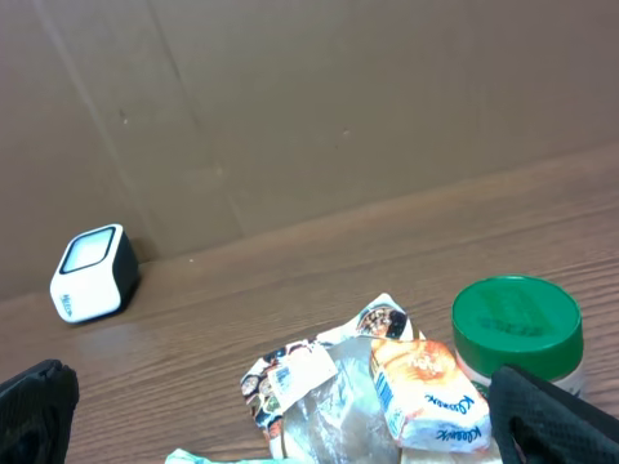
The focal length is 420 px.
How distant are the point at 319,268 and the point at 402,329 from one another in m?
0.18

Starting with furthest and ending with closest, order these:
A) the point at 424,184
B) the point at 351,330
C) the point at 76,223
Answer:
1. the point at 76,223
2. the point at 424,184
3. the point at 351,330

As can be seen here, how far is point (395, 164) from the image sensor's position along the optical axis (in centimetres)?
61.0

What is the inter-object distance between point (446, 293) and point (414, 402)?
0.604ft

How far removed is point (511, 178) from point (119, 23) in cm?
55.5

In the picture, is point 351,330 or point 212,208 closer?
point 351,330

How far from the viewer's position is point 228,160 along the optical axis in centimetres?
61.2

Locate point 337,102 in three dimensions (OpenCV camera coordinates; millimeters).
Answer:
(37, -177, 572)

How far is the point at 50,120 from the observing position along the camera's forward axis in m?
0.59

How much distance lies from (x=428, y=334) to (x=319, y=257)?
20.0cm

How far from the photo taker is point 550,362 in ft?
0.70

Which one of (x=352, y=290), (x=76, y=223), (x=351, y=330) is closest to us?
(x=351, y=330)

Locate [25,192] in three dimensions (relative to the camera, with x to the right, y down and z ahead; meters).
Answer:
(-0.454, -0.063, 0.643)

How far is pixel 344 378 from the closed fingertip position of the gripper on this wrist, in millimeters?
210

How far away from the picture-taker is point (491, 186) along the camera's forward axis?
1.845 feet

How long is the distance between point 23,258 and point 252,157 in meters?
0.45

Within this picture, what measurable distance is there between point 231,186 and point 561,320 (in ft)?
1.61

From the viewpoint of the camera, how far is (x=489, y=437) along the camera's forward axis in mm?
222

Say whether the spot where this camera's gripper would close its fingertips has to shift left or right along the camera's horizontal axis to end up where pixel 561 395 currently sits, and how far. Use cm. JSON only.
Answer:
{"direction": "right", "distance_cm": 5.1}

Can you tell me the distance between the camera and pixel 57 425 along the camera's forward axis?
0.268 feet

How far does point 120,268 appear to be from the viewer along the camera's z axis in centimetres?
56.5

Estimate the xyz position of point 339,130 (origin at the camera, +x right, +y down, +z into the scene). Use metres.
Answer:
(0.042, -0.142, 0.590)

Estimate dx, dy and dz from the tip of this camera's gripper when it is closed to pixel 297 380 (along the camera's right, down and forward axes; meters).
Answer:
(-0.005, 0.075, 0.213)

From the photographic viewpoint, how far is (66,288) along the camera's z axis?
0.53 metres

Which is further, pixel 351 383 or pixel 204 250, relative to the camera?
pixel 204 250

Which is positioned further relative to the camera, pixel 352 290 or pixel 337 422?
pixel 352 290

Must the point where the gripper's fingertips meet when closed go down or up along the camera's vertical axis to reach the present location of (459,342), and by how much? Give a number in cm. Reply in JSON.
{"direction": "down", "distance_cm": 2.8}
